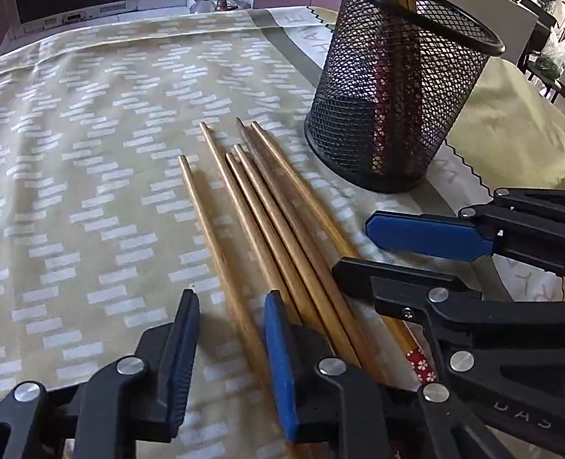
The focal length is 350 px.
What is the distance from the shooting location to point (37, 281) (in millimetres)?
115

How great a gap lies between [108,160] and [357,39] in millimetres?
137

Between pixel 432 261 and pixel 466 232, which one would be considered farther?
pixel 432 261

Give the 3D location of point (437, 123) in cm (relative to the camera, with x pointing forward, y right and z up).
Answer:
(15.6, 8.0, 5.2)

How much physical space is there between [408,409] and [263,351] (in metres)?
0.062

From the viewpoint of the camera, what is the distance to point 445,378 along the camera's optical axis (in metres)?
0.083

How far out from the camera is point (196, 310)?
11.7 centimetres

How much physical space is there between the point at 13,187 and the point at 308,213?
0.151 m

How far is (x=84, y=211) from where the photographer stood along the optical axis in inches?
5.49

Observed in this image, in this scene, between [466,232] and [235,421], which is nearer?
[235,421]

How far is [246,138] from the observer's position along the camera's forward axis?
0.612 ft

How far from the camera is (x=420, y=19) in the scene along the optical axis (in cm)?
10.8

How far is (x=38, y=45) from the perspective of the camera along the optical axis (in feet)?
0.655

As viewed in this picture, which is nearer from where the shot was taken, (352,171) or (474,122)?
(352,171)

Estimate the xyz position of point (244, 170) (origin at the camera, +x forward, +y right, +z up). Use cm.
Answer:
(17.1, -1.9, 3.0)

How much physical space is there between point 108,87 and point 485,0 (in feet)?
2.921

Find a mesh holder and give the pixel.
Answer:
(398,87)

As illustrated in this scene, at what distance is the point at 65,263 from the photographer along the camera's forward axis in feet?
0.406
